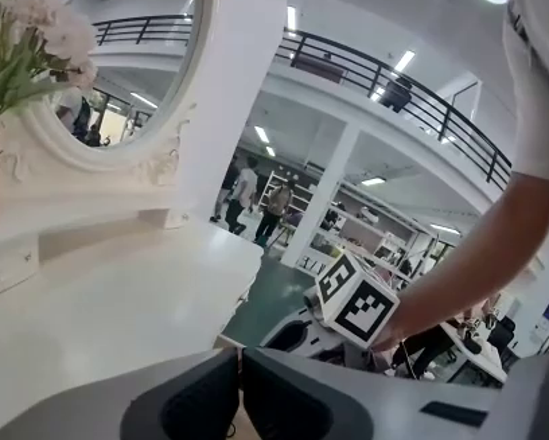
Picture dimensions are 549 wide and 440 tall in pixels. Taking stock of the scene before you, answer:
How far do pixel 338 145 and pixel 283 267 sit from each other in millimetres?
1988

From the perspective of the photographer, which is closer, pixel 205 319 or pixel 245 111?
pixel 205 319

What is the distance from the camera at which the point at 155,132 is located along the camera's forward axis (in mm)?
499

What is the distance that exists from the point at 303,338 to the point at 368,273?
0.114m

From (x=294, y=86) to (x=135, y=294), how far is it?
3280 millimetres

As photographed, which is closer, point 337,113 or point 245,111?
point 245,111

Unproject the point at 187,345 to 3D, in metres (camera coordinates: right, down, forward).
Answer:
(-0.115, 0.171, 0.229)

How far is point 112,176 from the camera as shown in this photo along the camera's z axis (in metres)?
0.400

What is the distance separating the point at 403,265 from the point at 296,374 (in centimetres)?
452.6

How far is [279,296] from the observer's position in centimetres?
221.7

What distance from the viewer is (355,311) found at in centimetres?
19.0

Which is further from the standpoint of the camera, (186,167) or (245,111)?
(245,111)

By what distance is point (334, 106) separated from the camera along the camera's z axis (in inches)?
109.42

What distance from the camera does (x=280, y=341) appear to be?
0.259m

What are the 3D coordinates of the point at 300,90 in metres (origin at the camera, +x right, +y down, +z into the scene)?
(0.417, -1.858, 2.777)

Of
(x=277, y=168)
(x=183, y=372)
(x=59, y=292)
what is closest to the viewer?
(x=183, y=372)

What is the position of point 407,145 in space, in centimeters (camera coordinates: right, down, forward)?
(196.0, -111.6, 280.2)

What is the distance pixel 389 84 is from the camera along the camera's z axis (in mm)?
2921

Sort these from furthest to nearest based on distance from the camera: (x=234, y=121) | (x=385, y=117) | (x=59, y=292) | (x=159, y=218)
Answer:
(x=385, y=117) → (x=234, y=121) → (x=159, y=218) → (x=59, y=292)

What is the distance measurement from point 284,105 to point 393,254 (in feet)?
11.046

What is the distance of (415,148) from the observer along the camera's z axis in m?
2.796

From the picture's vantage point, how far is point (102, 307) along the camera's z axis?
0.676ft

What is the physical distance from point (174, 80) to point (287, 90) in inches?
107.92
